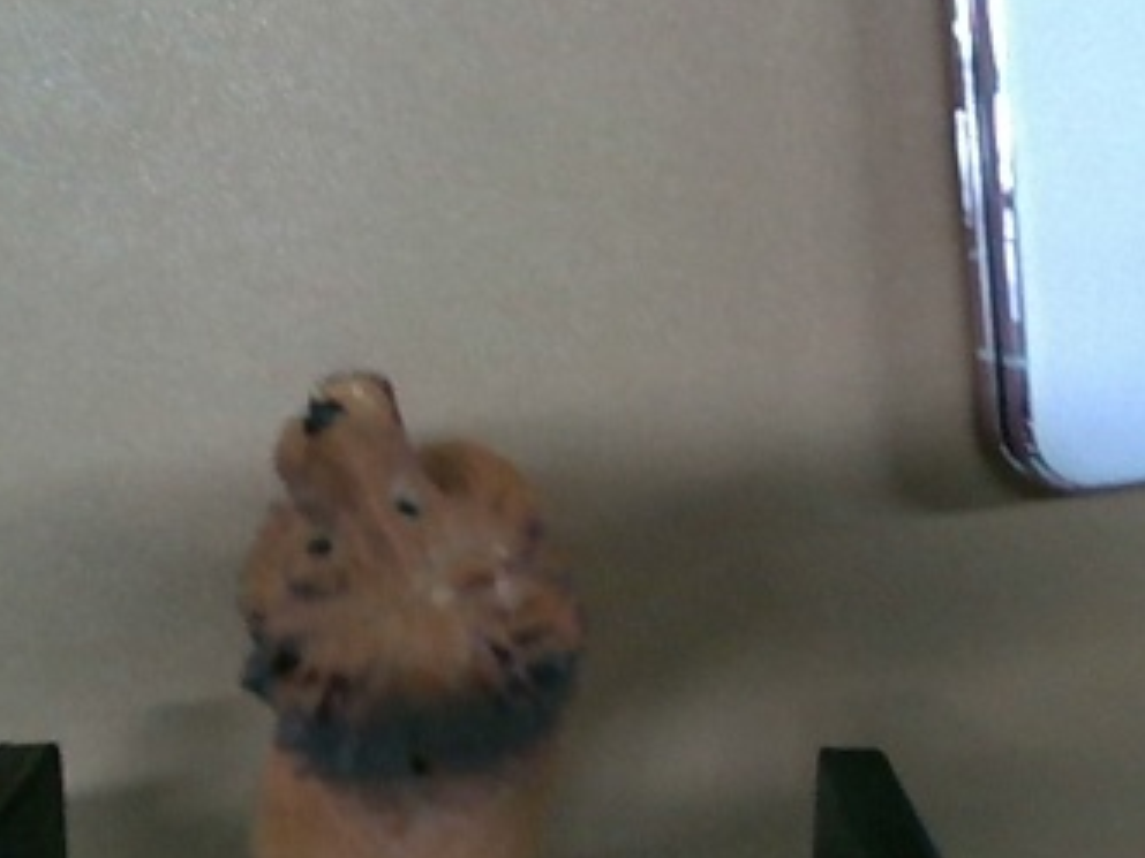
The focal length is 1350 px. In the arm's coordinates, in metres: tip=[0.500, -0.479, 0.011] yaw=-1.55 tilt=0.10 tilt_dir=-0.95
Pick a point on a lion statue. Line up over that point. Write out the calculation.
Lion statue: at (406, 735)
Spot straight below the gripper: (442, 784)
Offset right in the image ~ -0.003 m
Offset up in the image ~ 0.024 m
Image right, in the arm's axes = (cos(yaw), sin(yaw)) = (cos(-1.55), sin(-1.55)) = (0.021, -1.000)
Image up, in the arm's axes = (-sin(yaw), cos(yaw)) = (1.000, 0.021)
Move = offset right * image right + offset up * image up = -0.003 * (0.021, -1.000) + 0.024 * (1.000, 0.021) = (0.024, 0.004) m
Goal = tip + move = (0.500, -0.479) + (0.024, 0.004) = (0.524, -0.475) m
Distance to move = sqrt(0.024**2 + 0.004**2) = 0.024 m
Lined up before the move (within 0.02 m)? 0.024 >= 0.02, so no
